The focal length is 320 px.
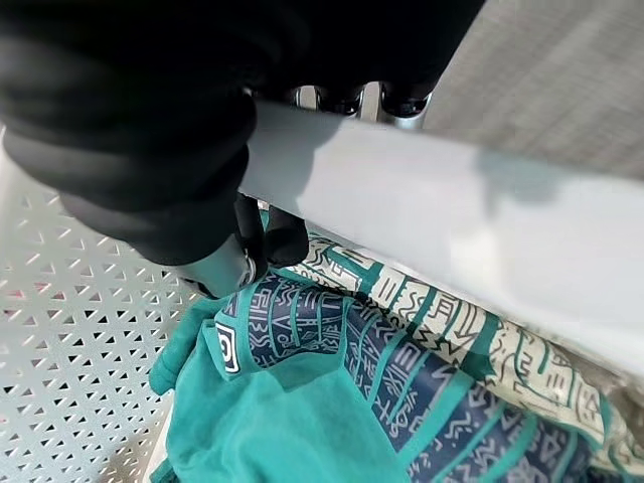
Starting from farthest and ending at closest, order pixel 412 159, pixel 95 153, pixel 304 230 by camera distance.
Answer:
pixel 304 230 > pixel 412 159 > pixel 95 153

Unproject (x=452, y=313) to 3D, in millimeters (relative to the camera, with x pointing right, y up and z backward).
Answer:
(53, -21, -116)

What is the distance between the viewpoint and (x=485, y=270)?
2.45 inches

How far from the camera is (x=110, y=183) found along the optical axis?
0.050m

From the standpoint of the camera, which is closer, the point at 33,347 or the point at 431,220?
the point at 431,220

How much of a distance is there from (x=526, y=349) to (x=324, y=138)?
9.5 cm

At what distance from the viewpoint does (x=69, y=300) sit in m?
0.179

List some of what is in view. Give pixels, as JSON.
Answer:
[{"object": "patterned cloth", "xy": [443, 382]}]

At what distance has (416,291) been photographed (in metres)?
0.123

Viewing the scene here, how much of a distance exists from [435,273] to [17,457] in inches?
10.42

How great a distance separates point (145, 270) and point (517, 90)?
34.12 inches

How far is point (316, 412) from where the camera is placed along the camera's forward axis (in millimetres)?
135

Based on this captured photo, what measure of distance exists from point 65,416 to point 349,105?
0.250 metres

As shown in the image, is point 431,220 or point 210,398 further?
point 210,398

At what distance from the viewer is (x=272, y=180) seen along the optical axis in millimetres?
88

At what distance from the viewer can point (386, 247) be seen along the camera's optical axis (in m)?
0.073

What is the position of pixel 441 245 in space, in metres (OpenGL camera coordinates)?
(0.028, 0.002, -0.066)

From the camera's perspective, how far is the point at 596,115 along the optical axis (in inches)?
23.88
